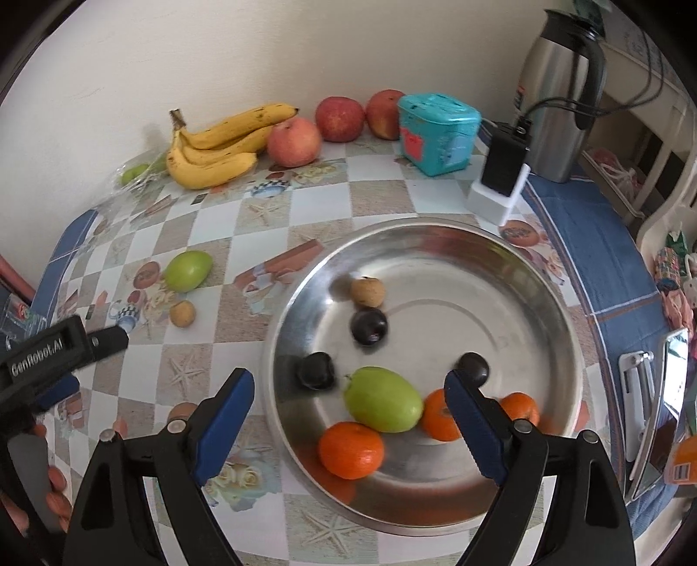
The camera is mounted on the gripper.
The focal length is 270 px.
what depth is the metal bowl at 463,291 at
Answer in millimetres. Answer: About 213 millimetres from the camera.
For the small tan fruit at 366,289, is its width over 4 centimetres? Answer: Nope.
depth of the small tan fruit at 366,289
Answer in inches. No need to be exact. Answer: Estimated at 8 inches.
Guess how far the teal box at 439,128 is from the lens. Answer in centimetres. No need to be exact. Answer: It's roughly 23 centimetres from the lens.
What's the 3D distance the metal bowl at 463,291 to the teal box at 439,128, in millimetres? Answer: Around 173 millimetres.
